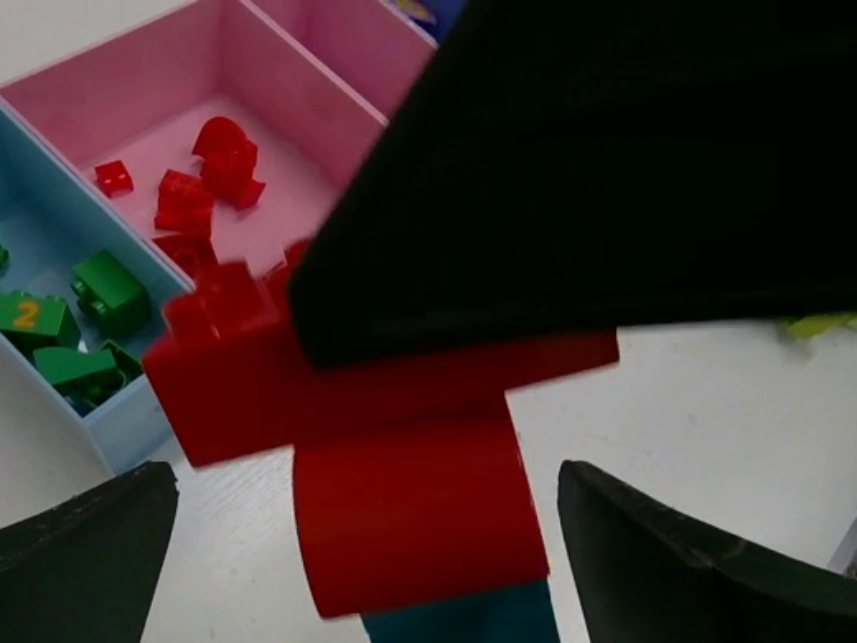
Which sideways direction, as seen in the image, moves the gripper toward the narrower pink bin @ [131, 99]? left
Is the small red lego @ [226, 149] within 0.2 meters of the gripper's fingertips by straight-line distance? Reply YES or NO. NO
